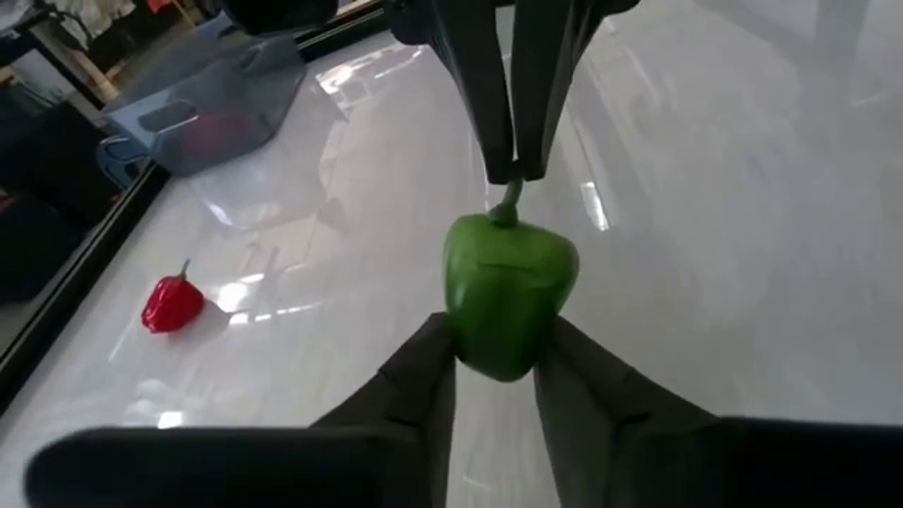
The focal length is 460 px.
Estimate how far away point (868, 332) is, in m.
0.143
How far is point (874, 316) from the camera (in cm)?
14.6
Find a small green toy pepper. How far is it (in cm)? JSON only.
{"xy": [508, 289], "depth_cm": 8.8}
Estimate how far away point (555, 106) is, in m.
0.090
